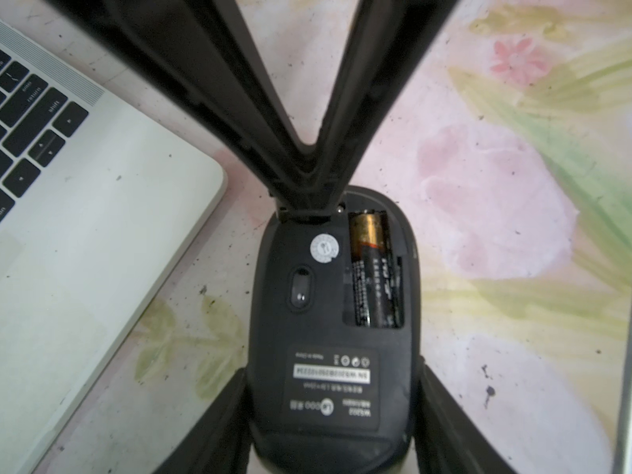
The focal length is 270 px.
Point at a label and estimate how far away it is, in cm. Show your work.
Pixel: (332, 377)
Edges: (285, 382), (378, 390)
Apparent span = sqrt((378 - 285)^2 + (390 - 382)^2) = 93 px
Actual span ≈ 2.8 cm
Depth = focal length * actual span / apparent span = 270 * 2.8 / 93 = 8.1 cm
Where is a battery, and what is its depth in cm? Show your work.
Pixel: (371, 252)
Edges: (366, 211), (376, 327)
Apparent span = sqrt((376 - 366)^2 + (327 - 211)^2) = 116 px
Actual span ≈ 3.9 cm
Depth = focal length * actual span / apparent span = 270 * 3.9 / 116 = 9.1 cm
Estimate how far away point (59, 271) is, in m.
0.126
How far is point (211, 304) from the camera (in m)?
0.125
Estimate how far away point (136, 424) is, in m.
0.116
